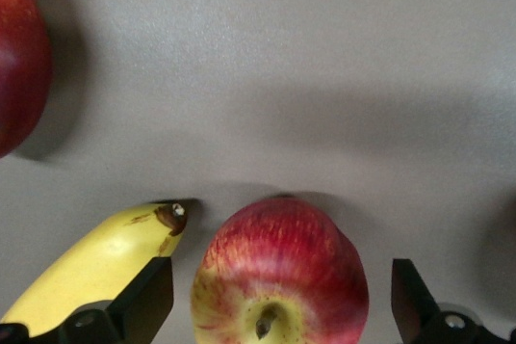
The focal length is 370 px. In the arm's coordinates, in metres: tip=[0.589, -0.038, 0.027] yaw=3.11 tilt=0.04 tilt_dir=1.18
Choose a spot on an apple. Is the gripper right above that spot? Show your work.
Apple: at (279, 292)
Spot straight below the gripper: (282, 279)
Gap right in the image ≈ 0.002 m
Gap up in the image ≈ 0.011 m (measured parallel to the ground, though from here the point appears below the landing spot)
Image right, in the arm's axes = (cos(yaw), sin(yaw)) = (cos(3.11), sin(3.11)) = (-1.000, 0.032)
Image up, in the arm's axes = (-sin(yaw), cos(yaw)) = (-0.032, -1.000)
Move = gap right · image right + gap up · image up = 0.002 · (-1.000, 0.032) + 0.011 · (-0.032, -1.000) = (-0.002, -0.011) m
New position = tip + move = (0.589, -0.038) + (-0.002, -0.011) = (0.587, -0.049) m
Length of the move = √((-0.002)² + (-0.011)²) = 0.011 m
Lined up (within 0.02 m)? 0.011 < 0.02, so yes
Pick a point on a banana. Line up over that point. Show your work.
Banana: at (93, 271)
Spot straight below the gripper: (282, 279)
Gap right in the image ≈ -0.084 m
Gap up in the image ≈ 0.004 m
Image right, in the arm's axes = (cos(yaw), sin(yaw)) = (cos(3.11), sin(3.11)) = (-1.000, 0.032)
Image up, in the arm's axes = (-sin(yaw), cos(yaw)) = (-0.032, -1.000)
Move = gap right · image right + gap up · image up = -0.084 · (-1.000, 0.032) + 0.004 · (-0.032, -1.000) = (0.084, -0.007) m
New position = tip + move = (0.589, -0.038) + (0.084, -0.007) = (0.673, -0.045) m
Length of the move = √(0.084² + (-0.007)²) = 0.084 m
Lined up before moving (within 0.02 m)? 0.084 ≥ 0.02, so no
